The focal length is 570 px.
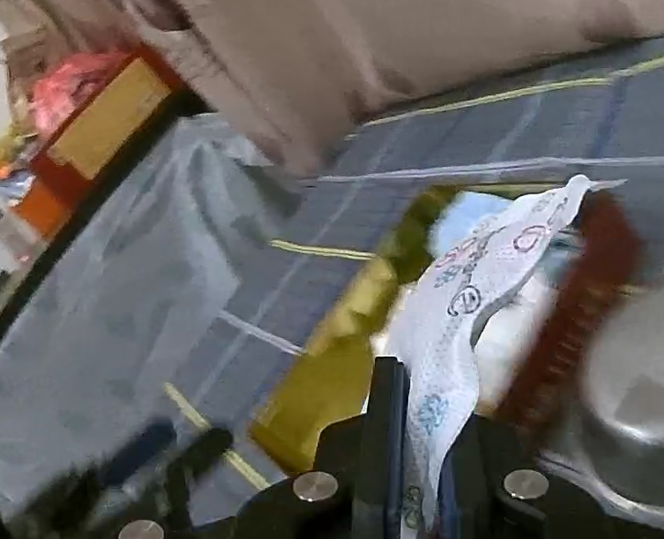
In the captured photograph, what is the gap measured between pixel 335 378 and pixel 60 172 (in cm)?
77.9

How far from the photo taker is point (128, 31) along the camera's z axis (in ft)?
3.420

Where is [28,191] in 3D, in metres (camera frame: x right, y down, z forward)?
(-0.697, -0.163, 1.148)

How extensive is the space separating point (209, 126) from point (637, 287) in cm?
93.5

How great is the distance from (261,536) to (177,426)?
0.533 metres

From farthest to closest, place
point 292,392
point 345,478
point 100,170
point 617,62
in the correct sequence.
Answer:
1. point 100,170
2. point 617,62
3. point 292,392
4. point 345,478

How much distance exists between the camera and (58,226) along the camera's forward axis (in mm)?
982

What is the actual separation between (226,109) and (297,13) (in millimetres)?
194

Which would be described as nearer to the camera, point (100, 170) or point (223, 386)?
point (223, 386)

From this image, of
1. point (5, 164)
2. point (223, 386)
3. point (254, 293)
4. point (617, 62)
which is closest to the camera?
point (617, 62)

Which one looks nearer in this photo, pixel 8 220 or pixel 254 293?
pixel 254 293

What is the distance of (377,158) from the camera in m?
0.663

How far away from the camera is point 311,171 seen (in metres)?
0.843

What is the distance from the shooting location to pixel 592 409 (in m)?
0.224

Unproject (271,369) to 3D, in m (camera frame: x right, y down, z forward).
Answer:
(-0.057, 0.092, 0.514)

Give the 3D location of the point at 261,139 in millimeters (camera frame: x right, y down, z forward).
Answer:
(-110, -196, 846)

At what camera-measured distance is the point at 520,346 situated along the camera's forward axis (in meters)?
0.267

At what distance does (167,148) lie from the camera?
41.45 inches

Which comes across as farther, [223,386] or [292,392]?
[223,386]

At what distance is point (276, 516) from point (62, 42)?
4.723 feet

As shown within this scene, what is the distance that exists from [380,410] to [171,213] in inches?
40.06

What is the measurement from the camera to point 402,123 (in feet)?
2.245

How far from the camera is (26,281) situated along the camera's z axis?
933 millimetres
